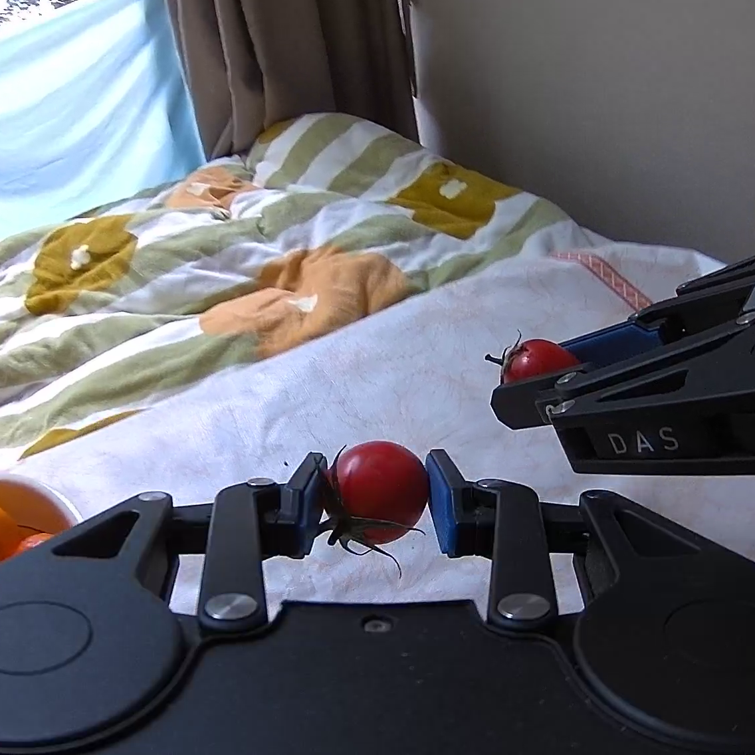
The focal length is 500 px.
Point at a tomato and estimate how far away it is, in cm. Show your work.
Location: (379, 480)
Endpoints: (361, 444), (405, 532)
Apparent size = sqrt((405 - 361)**2 + (532 - 444)**2) = 98 px
Real size ~ 2.8 cm
Depth = focal length * real size / apparent size = 500 * 2.8 / 98 = 14.3 cm
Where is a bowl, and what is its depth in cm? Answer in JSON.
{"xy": [39, 510], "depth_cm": 20.5}
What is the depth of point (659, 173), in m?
0.74
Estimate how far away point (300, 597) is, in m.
0.20
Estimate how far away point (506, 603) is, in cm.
6.3
